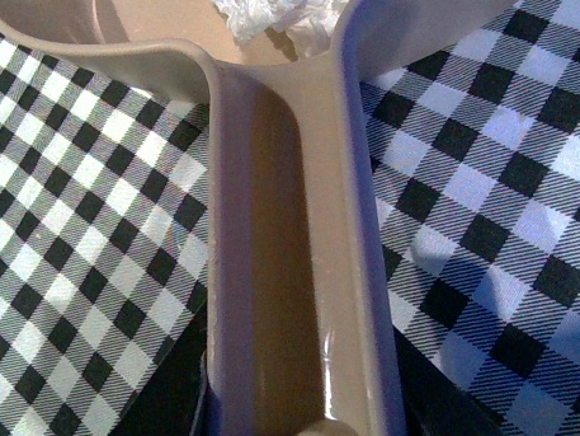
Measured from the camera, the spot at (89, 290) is 17.8cm away.
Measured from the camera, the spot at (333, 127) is 9.4cm away.
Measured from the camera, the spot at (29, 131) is 20.9cm away.
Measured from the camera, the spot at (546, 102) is 15.0cm away.
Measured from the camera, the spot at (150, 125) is 18.9cm away.
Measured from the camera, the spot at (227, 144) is 9.5cm away.
